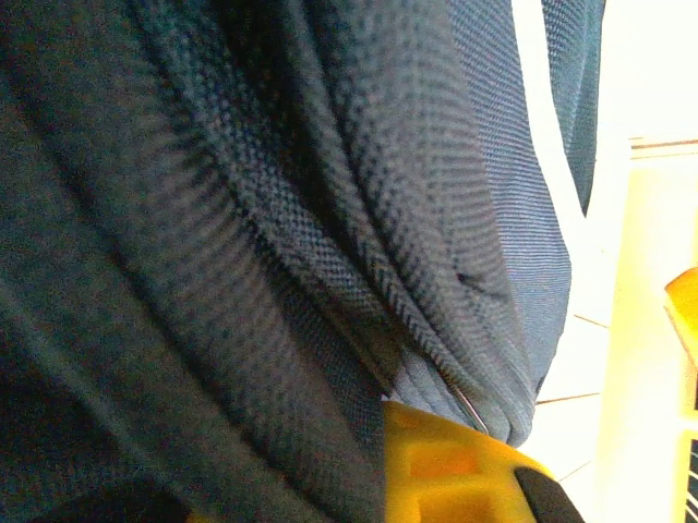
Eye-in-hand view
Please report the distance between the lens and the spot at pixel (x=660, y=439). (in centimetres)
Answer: 64.6 centimetres.
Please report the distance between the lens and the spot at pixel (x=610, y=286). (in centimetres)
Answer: 64.7 centimetres.
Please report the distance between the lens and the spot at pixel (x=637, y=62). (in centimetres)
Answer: 52.9 centimetres.
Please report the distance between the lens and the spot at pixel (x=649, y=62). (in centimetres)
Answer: 52.6 centimetres.
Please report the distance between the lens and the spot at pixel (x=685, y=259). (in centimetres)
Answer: 67.2 centimetres.
